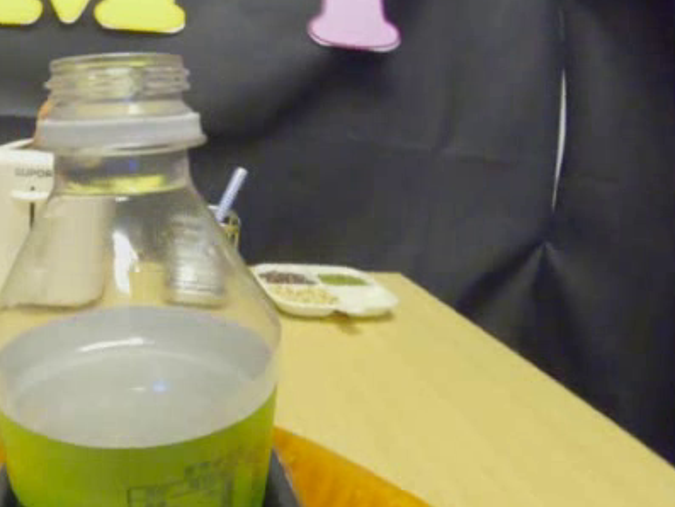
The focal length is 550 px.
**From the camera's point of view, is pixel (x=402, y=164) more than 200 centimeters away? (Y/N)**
N

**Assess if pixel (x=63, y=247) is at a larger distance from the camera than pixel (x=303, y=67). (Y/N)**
N

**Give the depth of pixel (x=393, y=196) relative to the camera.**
93.1 centimeters

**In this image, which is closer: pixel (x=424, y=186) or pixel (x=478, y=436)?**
pixel (x=478, y=436)

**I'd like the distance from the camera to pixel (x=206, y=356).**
9.7 centimeters

